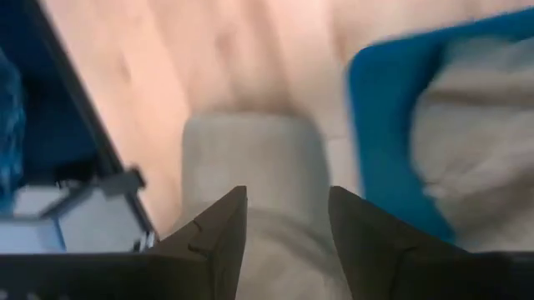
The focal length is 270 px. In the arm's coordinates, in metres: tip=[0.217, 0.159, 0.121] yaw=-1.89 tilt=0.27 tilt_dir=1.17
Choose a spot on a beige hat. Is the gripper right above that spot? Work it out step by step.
Beige hat: pixel (259, 167)
Spot straight below the gripper: (318, 125)
Gap right in the image ≈ -0.046 m
Gap up in the image ≈ -0.037 m
Image right, in the arm's axes = (cos(yaw), sin(yaw)) = (cos(-1.89), sin(-1.89)) = (-0.314, -0.949)
Image up, in the arm's axes = (-sin(yaw), cos(yaw)) = (0.949, -0.314)
Move = gap right × image right + gap up × image up = -0.046 × (-0.314, -0.949) + (-0.037) × (0.949, -0.314) = (-0.021, 0.055) m
New position = tip + move = (0.217, 0.159) + (-0.021, 0.055) = (0.196, 0.214) m
Distance to move = √((-0.021)² + 0.055²) = 0.059 m
Lined up (within 0.02 m)? 0.059 ≥ 0.02, so no
